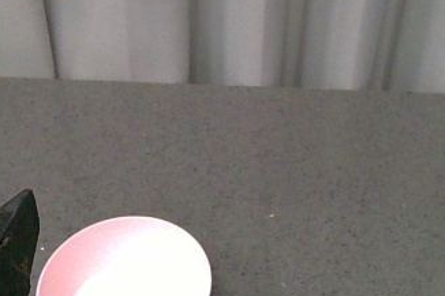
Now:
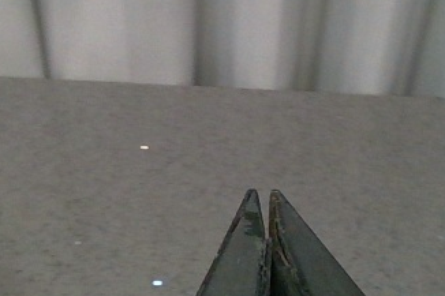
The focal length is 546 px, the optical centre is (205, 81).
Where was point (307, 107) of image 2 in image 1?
[290, 100]
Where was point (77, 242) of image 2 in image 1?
[85, 210]
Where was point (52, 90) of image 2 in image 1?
[62, 88]
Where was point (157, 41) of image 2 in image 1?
[155, 43]
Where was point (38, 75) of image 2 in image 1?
[49, 76]
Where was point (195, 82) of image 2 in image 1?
[190, 80]
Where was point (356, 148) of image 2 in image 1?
[333, 133]
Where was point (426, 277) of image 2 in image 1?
[388, 236]
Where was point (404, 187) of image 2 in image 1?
[373, 165]
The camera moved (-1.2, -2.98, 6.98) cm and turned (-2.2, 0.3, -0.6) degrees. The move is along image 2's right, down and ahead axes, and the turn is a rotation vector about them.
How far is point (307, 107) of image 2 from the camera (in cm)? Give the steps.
Match in image 1: (290, 100)
Lens distortion: small
With the camera's turn undone = (290, 100) rotated by (2.2, -0.3, 0.6) degrees = (287, 80)
Parallax in y = 80 − 107 = -27 px
Pixels from centre = 80 − 81 = -1 px
Depth = (focal length × move down − pixels from centre × move ahead) ÷ parallax = (546 × (-2.98) − (-1) × 6.98) ÷ (-27) = (-1627.08 − (-6.98)) ÷ (-27) = -1620.1 ÷ (-27) = 60.0 cm
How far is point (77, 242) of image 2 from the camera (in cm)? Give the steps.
Match in image 1: (85, 210)
Lens distortion: small
With the camera's turn undone = (85, 210) rotated by (2.2, -0.3, 0.6) degrees = (82, 187)
Parallax in y = 187 − 242 = -55 px
Pixels from centre = 187 − 81 = 106 px
Depth = (focal length × move down − pixels from centre × move ahead) ÷ parallax = (546 × (-2.98) − 106 × 6.98) ÷ (-55) = (-1627.08 − 739.88) ÷ (-55) = -2366.96 ÷ (-55) = 43.0 cm
